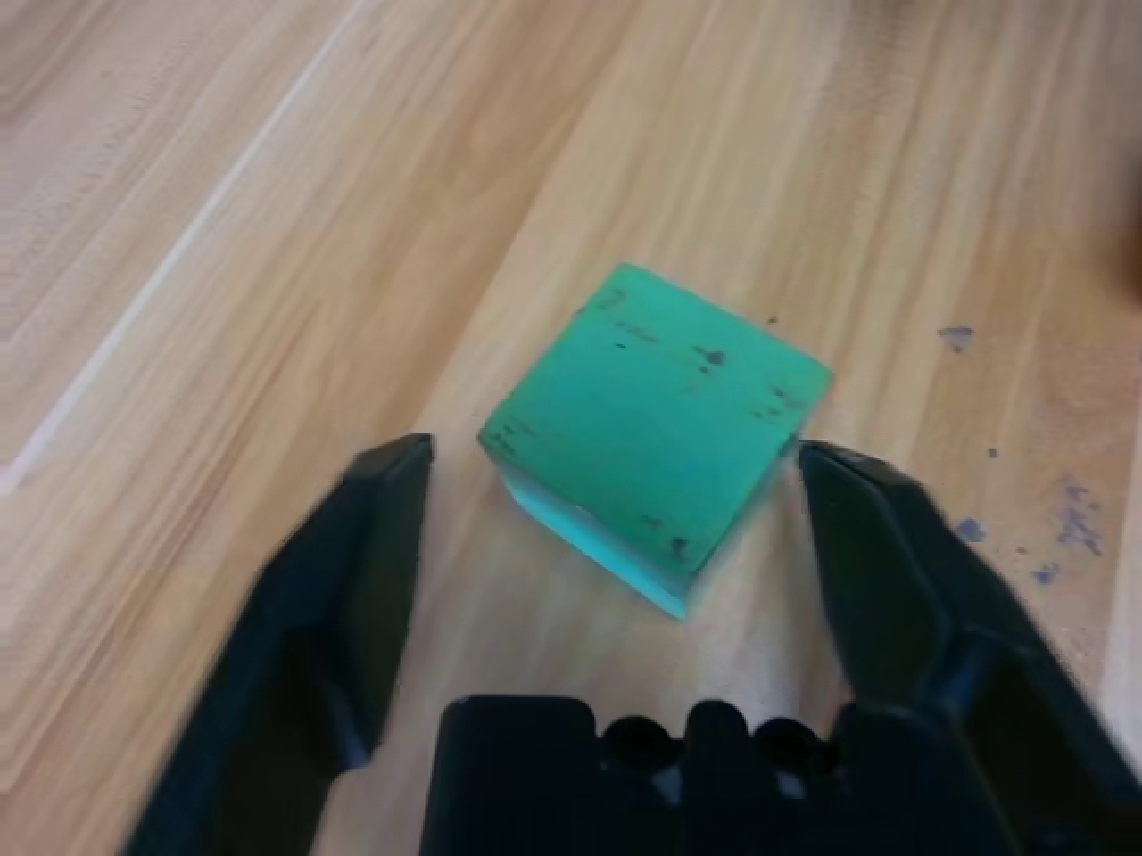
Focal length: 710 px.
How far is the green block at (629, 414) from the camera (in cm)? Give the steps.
Actual size ≈ 3.9 cm
Edge pixels: (539, 357), (754, 494)
Size in pixels = √((754 - 539)² + (494 - 357)²) = 255 px
Depth = focal length · actual size / size in pixels = 710 · 3.9 / 255 = 10.9 cm
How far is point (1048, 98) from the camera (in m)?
0.168
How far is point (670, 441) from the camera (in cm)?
10.3
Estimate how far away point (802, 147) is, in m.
0.173
